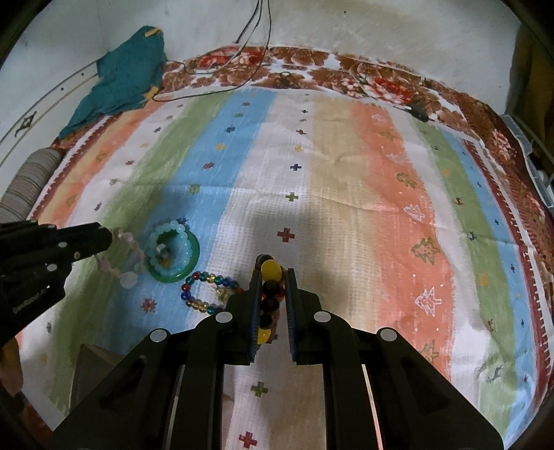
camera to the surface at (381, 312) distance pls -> It's about 0.196 metres away.
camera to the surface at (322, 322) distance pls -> It's about 0.075 metres away.
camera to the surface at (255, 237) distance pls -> It's about 0.247 metres away.
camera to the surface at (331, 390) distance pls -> It's about 0.045 metres away.
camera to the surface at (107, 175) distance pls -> It's about 0.320 metres away.
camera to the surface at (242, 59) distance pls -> It's about 0.638 metres away.
